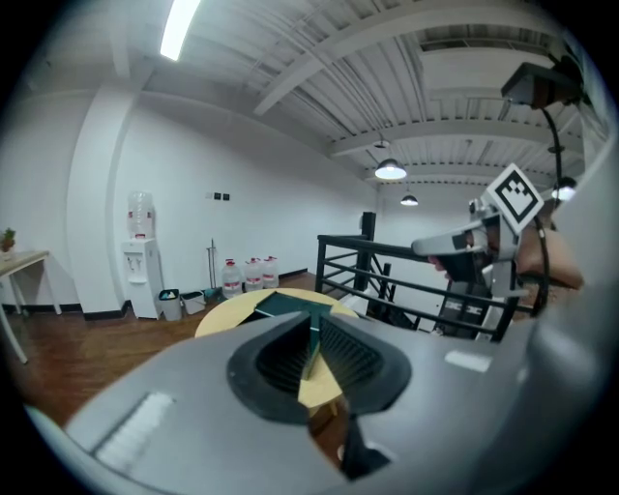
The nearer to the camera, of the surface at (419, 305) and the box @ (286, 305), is the box @ (286, 305).
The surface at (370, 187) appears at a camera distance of 4.77 metres.
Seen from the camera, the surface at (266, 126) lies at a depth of 1.73 metres.
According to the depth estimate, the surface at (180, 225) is 1.31 metres from the camera.
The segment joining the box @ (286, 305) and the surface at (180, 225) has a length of 1.67 metres.
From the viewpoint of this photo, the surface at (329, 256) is 3.21 metres away.
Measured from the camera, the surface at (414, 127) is 1.61 metres away.
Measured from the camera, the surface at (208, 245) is 1.58 metres away.
